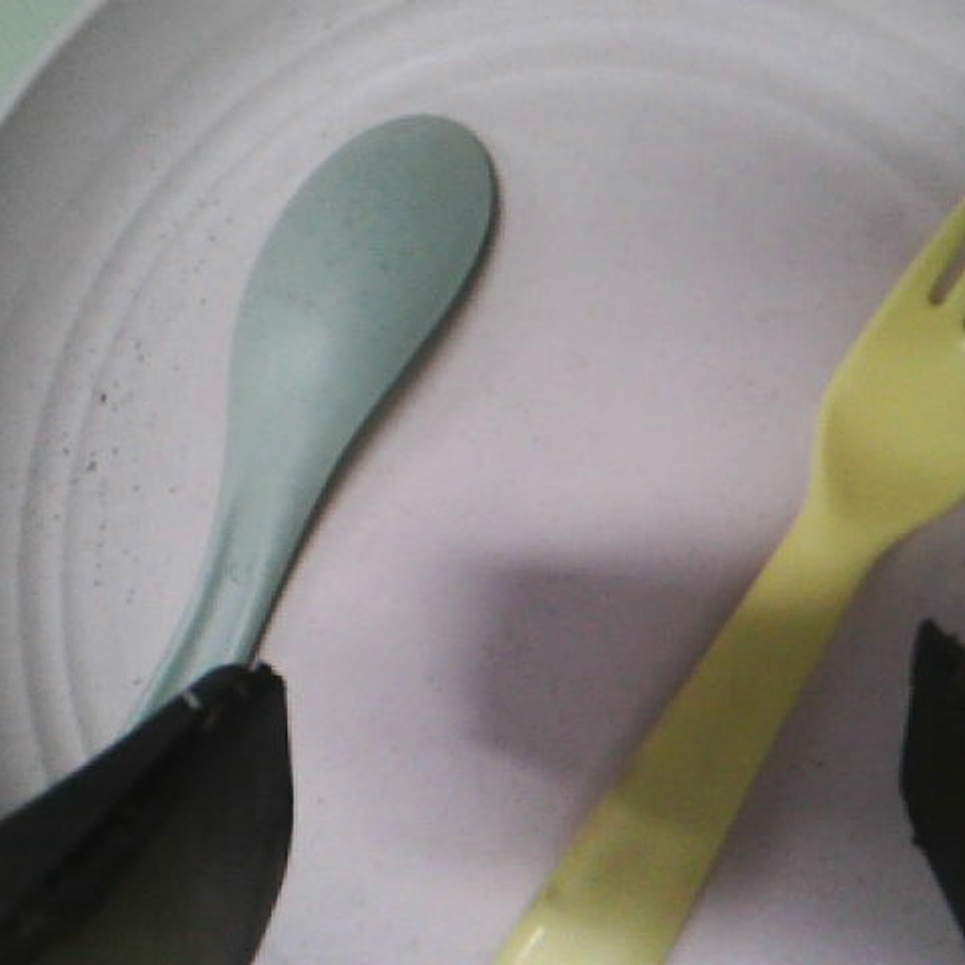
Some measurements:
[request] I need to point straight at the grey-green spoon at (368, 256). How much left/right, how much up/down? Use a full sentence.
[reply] Depth aside, aligning with the grey-green spoon at (368, 256) needs a move of 3.7 cm to the left and 4.5 cm up.
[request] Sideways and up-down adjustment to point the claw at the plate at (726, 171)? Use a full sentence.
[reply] To point right at the plate at (726, 171), I need to shift 2.2 cm to the right and 5.8 cm up.
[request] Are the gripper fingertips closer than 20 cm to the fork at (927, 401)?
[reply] Yes.
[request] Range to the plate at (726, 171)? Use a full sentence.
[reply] The range from the camera to the plate at (726, 171) is 16.3 cm.
